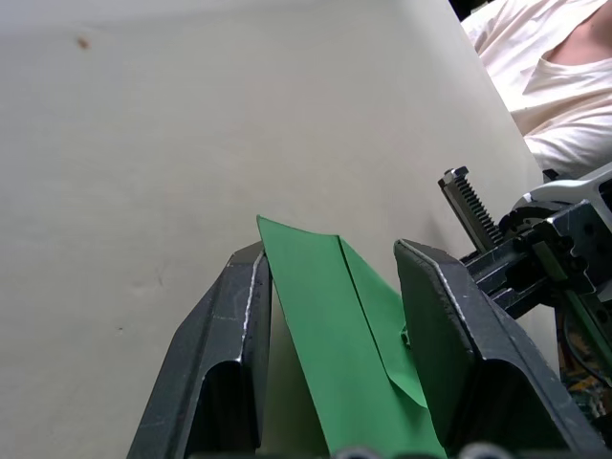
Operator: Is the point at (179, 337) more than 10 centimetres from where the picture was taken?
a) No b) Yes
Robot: a)
